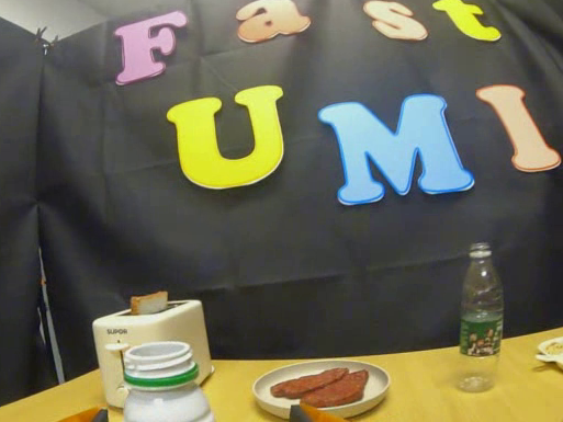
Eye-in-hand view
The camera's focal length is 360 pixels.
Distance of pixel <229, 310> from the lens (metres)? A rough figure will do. I'd estimate 0.84 m.
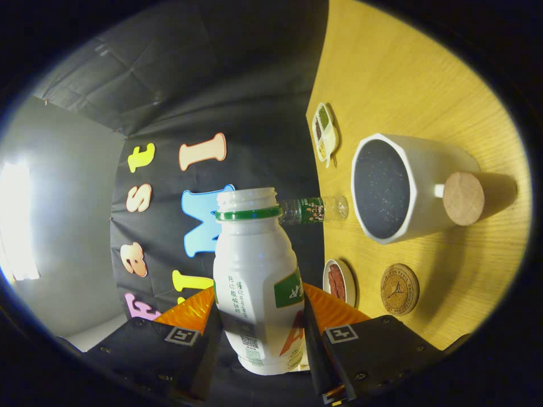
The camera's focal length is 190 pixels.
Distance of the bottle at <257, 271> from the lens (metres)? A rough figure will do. I'd estimate 0.09 m.
